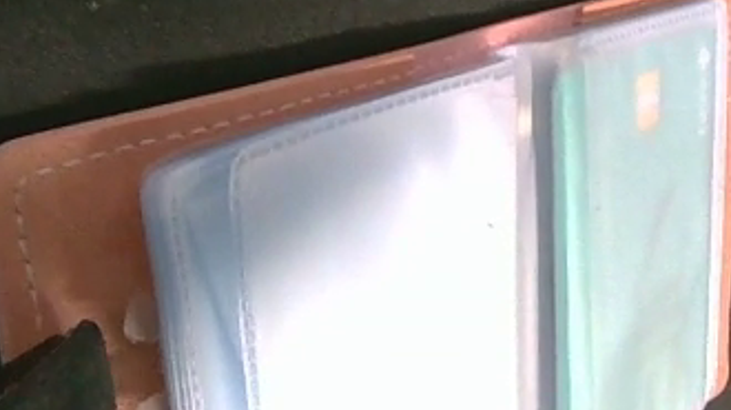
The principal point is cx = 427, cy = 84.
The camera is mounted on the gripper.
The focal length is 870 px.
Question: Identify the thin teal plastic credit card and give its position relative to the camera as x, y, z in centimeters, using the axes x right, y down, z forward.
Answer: (3.9, 0.1, 16.0)

